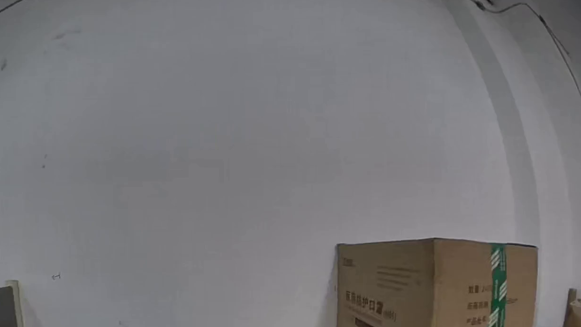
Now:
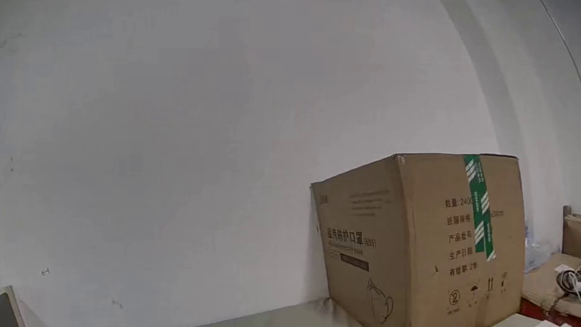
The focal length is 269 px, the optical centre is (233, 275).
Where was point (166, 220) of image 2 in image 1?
[190, 253]
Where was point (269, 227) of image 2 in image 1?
[290, 279]
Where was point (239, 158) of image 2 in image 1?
[273, 206]
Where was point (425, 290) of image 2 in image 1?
out of view
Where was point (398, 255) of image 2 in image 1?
out of view
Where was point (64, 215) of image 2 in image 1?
[87, 225]
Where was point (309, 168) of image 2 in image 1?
[337, 228]
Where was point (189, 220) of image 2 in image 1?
[212, 258]
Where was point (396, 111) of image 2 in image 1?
[427, 184]
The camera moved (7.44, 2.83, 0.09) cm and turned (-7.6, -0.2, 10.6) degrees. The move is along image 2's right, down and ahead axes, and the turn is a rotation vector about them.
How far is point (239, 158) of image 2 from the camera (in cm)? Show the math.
Match in image 1: (273, 206)
Lens distortion: too large to triangulate
Depth by eye ≈ 102.3 cm
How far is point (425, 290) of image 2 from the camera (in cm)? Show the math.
Match in image 1: out of view, so can't triangulate
Depth by eye ≈ 52.5 cm
